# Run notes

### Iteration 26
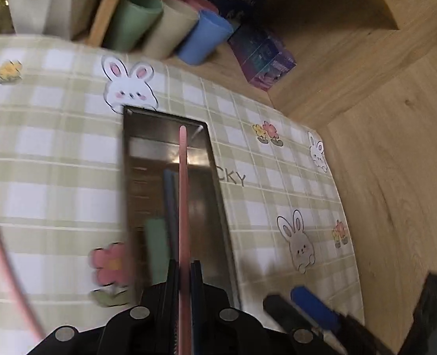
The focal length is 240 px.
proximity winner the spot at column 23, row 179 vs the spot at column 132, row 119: the spot at column 23, row 179

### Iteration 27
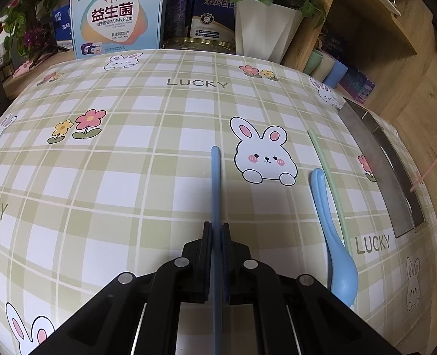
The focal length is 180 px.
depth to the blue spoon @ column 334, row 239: 13.7 cm

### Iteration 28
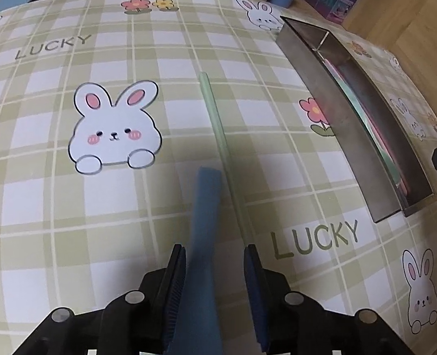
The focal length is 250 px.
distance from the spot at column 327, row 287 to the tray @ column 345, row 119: 16.0 cm

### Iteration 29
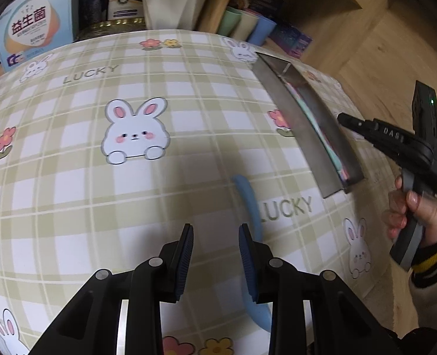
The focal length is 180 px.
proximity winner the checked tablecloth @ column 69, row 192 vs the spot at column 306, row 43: the checked tablecloth @ column 69, row 192
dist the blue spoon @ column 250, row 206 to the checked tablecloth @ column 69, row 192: 17.6 cm

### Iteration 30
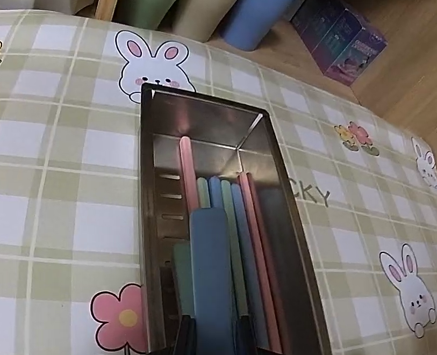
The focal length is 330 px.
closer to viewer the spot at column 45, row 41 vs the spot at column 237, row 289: the spot at column 237, row 289
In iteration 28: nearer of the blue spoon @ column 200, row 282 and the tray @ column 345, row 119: the blue spoon
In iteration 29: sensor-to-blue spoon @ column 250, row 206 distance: 17.6 cm
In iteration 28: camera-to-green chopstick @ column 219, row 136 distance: 19.9 cm
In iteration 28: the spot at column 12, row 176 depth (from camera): 13.6 cm
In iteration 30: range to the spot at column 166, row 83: 29.0 cm
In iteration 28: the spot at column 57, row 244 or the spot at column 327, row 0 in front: the spot at column 57, row 244
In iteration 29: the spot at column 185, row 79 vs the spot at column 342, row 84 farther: the spot at column 342, row 84
